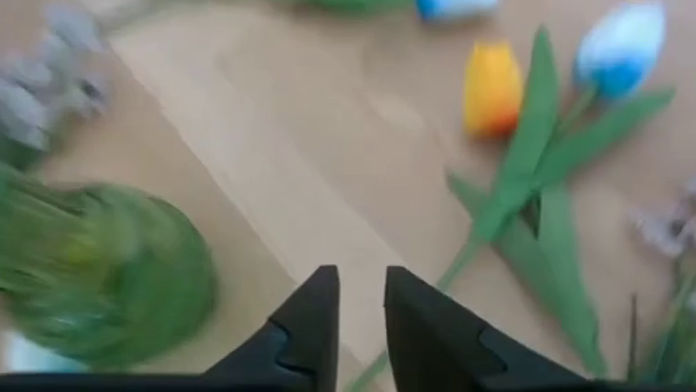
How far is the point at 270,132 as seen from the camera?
25.5cm

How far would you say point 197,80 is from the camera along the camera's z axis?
280 millimetres

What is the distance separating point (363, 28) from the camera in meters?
0.275

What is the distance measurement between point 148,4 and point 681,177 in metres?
0.344

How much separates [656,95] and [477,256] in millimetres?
109

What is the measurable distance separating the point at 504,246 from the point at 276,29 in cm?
19.5

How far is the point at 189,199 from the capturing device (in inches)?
9.66

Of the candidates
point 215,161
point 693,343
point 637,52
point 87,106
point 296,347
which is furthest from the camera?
point 87,106

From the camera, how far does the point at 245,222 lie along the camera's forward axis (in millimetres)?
234

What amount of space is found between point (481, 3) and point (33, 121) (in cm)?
27.3

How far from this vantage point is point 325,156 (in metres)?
0.243

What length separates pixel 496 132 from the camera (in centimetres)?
22.1

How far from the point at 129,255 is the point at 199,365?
81mm

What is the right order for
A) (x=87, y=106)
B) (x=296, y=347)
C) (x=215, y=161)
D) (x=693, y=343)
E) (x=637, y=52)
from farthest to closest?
(x=87, y=106)
(x=215, y=161)
(x=637, y=52)
(x=693, y=343)
(x=296, y=347)

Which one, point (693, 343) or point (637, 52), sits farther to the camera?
point (637, 52)

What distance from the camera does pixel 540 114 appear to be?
0.201m

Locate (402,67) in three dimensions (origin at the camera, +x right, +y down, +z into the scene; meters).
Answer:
(0.031, -0.074, 0.259)

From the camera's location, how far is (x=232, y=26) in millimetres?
294

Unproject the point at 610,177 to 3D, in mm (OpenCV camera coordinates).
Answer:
(123, -9, 215)

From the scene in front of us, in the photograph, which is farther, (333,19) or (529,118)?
(333,19)

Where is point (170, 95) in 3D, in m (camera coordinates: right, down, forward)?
(-0.114, -0.065, 0.278)

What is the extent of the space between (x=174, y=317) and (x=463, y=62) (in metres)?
0.200

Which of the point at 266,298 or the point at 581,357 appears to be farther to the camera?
the point at 266,298
